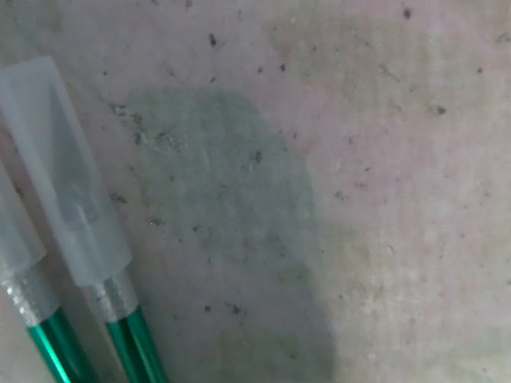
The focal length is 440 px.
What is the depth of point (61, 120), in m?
0.082
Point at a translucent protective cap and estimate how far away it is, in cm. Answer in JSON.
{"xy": [30, 87], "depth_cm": 7.9}
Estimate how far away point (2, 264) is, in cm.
8.9
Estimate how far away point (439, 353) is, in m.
0.099
